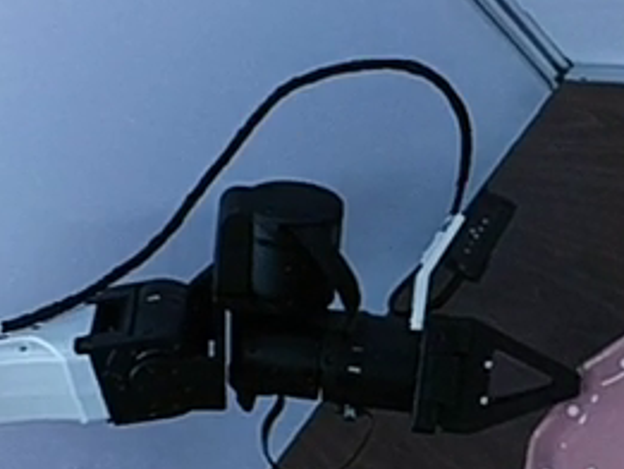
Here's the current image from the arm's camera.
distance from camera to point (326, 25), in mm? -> 820
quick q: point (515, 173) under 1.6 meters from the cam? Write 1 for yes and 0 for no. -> 1
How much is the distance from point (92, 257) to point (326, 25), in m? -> 0.331
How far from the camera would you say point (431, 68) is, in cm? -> 86.8
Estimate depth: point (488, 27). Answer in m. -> 0.881
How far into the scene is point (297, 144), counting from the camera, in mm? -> 834
